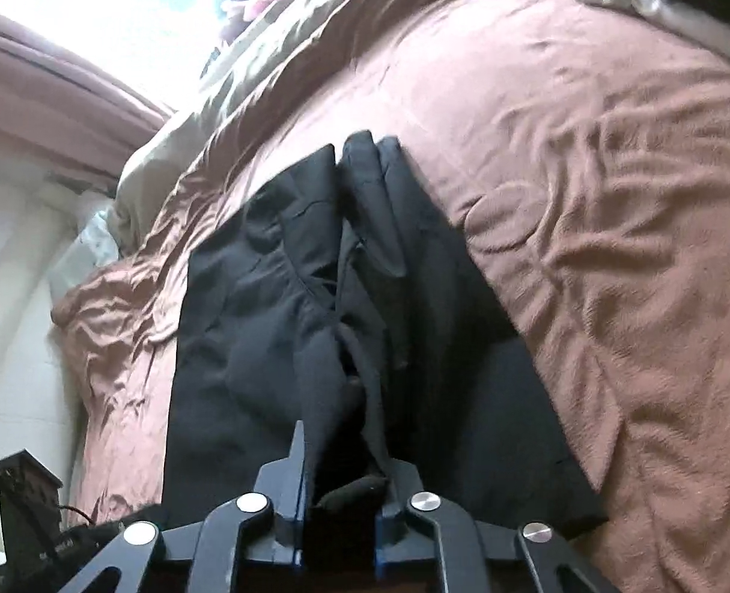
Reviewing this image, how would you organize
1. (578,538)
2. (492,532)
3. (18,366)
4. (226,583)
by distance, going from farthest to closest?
(18,366) → (578,538) → (492,532) → (226,583)

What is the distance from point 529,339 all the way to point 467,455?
0.062m

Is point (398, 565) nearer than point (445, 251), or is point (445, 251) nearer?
point (398, 565)

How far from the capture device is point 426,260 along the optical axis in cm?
20.8

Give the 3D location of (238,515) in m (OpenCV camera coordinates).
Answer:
(-0.028, 0.049, 0.070)

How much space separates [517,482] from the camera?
130 mm

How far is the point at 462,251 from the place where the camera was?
206mm

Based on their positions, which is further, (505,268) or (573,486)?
(505,268)

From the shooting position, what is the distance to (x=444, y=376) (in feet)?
0.558

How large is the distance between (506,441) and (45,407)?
3.922 ft

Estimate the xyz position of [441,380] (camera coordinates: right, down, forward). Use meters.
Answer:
(0.036, 0.039, 0.170)

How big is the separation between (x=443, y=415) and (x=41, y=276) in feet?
4.994

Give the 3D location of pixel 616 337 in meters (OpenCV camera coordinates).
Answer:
(0.112, 0.015, 0.137)

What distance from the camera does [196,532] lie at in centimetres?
6.7

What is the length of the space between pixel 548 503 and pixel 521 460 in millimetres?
23

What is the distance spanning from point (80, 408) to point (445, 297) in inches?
44.60

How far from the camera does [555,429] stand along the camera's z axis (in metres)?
0.135

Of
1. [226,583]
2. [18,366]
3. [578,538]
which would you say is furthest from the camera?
[18,366]

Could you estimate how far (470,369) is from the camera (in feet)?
0.555

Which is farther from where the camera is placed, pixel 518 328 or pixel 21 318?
pixel 21 318

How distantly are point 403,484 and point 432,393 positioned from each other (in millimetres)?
83

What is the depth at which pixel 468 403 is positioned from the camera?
0.162m

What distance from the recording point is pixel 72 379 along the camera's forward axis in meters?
0.871
